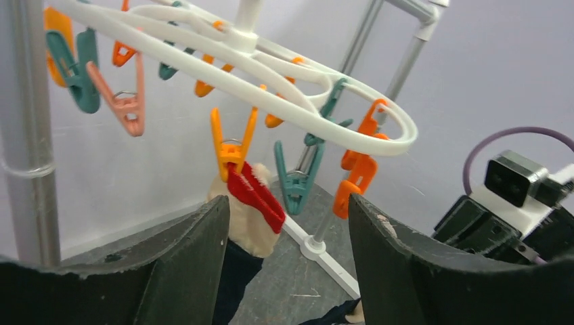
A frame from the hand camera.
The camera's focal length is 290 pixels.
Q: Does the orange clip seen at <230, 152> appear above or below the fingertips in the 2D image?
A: In the 2D image, the orange clip seen at <230, 152> is above the fingertips.
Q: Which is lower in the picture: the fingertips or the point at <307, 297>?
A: In the picture, the point at <307, 297> appears lower than the fingertips.
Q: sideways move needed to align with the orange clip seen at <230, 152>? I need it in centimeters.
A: Best guess: 4.1 centimeters to the left.
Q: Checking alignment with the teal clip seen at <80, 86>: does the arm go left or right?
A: The teal clip seen at <80, 86>? left.
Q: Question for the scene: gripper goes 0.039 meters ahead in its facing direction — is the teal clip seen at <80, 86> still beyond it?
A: Yep
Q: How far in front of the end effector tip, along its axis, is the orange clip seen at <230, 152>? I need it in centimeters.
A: Around 5.6 centimeters forward.
